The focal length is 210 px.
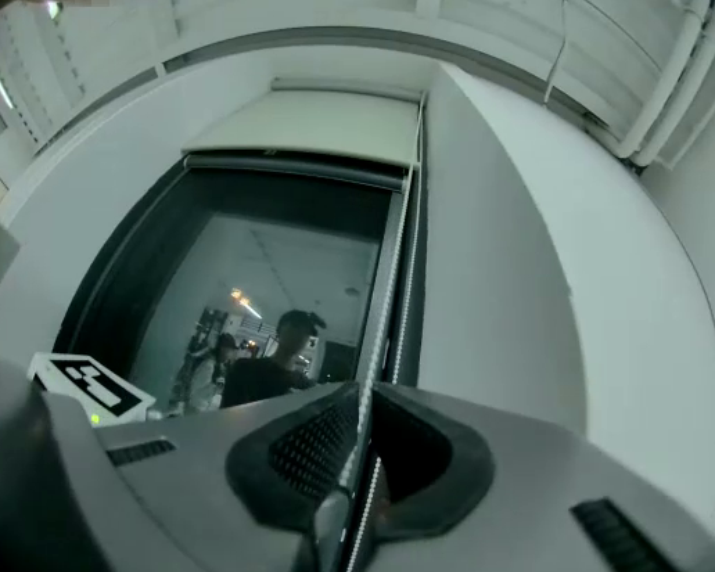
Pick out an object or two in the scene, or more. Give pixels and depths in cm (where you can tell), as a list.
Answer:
- chain (381, 309)
- roller blind (309, 132): 52.0 cm
- dark glass (262, 281)

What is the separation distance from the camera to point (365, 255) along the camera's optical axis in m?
0.408

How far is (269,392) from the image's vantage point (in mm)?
258

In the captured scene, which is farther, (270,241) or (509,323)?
(270,241)

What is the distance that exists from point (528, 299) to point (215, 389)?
0.382 meters

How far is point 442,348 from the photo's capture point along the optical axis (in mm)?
224

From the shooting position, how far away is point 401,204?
473 millimetres

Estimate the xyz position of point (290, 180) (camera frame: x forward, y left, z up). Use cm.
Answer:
(49.2, 17.6, 27.2)

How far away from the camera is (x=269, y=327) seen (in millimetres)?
316

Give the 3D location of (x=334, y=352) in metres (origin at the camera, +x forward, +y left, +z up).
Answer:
(0.316, 0.035, -0.103)

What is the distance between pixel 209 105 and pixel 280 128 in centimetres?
28.9

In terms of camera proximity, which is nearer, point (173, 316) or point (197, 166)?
point (173, 316)

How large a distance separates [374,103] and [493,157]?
0.835 meters

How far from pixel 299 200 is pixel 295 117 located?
393 mm

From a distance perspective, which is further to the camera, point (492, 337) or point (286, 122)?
point (286, 122)

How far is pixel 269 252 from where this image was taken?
0.389 metres

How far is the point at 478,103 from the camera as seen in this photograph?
0.707 feet

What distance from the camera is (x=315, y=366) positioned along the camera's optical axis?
295 mm
